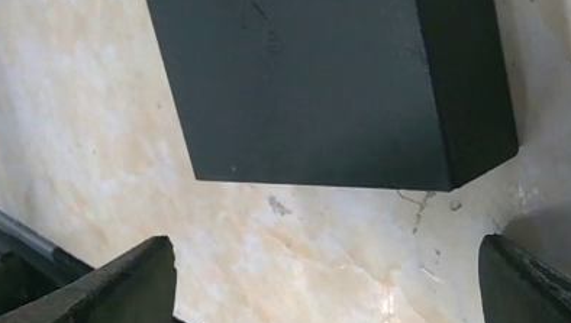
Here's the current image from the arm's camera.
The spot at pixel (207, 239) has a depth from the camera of 0.26 metres.
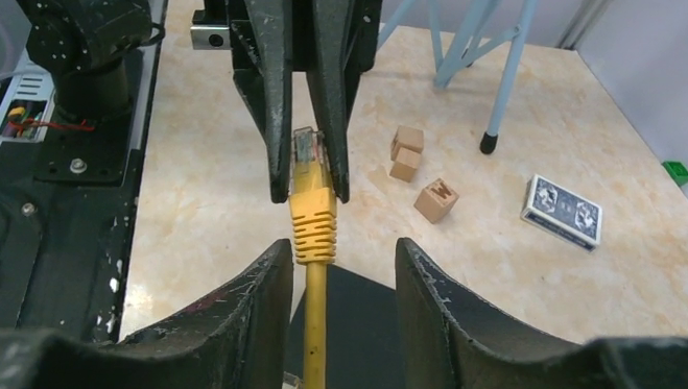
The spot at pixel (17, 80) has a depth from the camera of 0.46 metres.
